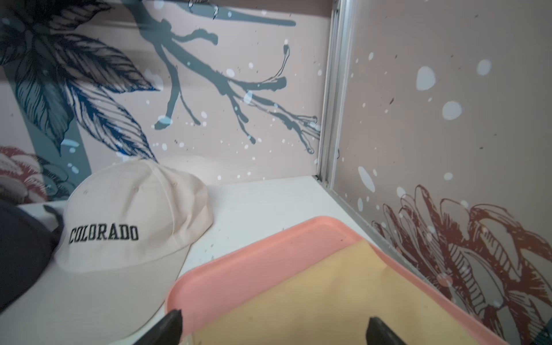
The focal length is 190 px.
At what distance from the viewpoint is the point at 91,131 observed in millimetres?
425

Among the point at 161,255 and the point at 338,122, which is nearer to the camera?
the point at 161,255

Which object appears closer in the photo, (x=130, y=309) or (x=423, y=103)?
(x=130, y=309)

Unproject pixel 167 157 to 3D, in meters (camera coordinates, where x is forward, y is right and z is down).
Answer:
(0.480, -0.272, -0.029)

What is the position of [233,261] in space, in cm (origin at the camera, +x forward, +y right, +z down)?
(26.5, -5.9, 11.6)

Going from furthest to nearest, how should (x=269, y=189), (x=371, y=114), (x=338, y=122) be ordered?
(x=338, y=122) > (x=269, y=189) > (x=371, y=114)

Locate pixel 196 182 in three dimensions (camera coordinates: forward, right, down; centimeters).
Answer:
(34.4, -14.2, 2.0)

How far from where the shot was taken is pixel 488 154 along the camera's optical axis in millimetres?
225

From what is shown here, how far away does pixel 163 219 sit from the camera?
0.873ft

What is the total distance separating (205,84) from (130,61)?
0.493ft

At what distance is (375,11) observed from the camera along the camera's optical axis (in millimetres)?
362

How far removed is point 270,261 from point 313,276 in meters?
0.06

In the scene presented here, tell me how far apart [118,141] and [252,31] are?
0.39 metres

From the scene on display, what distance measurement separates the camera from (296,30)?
0.46 meters

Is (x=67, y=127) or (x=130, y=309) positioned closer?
(x=130, y=309)

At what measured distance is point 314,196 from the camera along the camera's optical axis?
435 millimetres

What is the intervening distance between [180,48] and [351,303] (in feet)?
1.72

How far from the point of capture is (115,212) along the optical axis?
24.0cm

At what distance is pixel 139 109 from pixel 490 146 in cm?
60.5

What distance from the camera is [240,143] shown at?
517mm

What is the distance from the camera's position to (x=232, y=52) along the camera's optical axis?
17.59 inches

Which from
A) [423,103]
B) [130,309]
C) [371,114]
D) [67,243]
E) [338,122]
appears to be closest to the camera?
[130,309]

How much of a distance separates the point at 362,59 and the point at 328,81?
0.312ft
